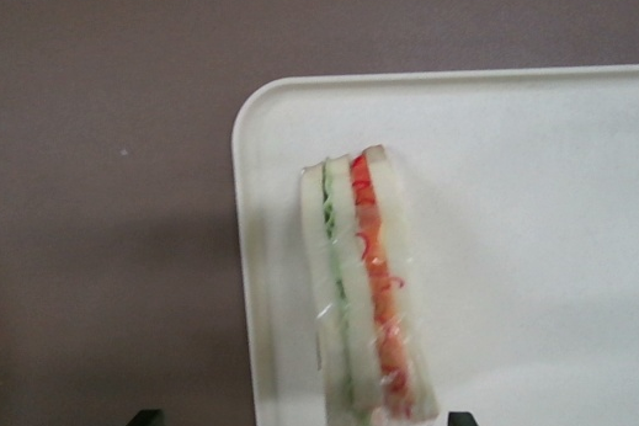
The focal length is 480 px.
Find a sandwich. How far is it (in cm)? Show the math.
Location: (365, 294)
Edge pixels: (316, 313), (411, 298)
Span in the image = √((411 - 316)² + (313 - 298)²) = 96 px
Real span ≈ 4.4 cm
Depth = focal length · real span / span in the image = 480 · 4.4 / 96 = 22.0 cm
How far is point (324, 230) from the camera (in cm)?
24.5
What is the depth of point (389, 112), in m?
0.26
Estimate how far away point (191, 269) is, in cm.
28.6
